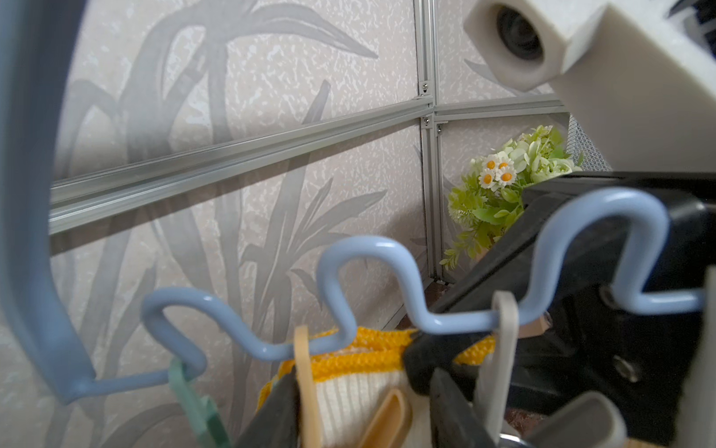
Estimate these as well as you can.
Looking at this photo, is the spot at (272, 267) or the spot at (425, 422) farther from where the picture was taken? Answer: spot at (272, 267)
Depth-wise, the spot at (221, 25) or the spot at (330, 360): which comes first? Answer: spot at (330, 360)
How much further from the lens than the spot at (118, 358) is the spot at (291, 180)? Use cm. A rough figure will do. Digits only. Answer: 13
